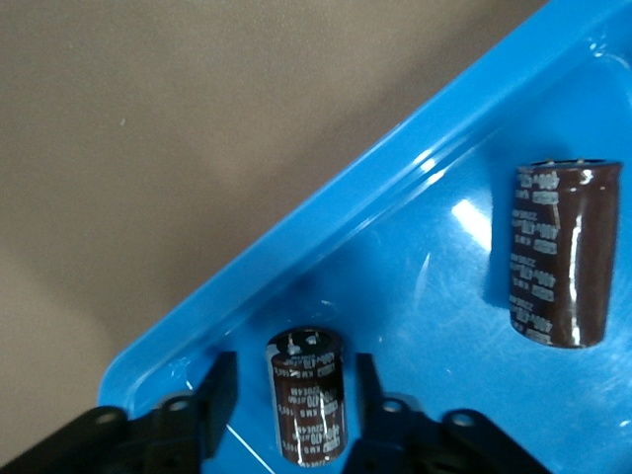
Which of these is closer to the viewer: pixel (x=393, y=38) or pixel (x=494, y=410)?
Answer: Pixel (x=393, y=38).
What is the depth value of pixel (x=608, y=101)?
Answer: Approx. 13.3 centimeters.
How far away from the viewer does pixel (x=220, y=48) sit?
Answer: Approx. 14.1 centimeters.
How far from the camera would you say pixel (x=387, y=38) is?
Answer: Approx. 13.6 centimeters.
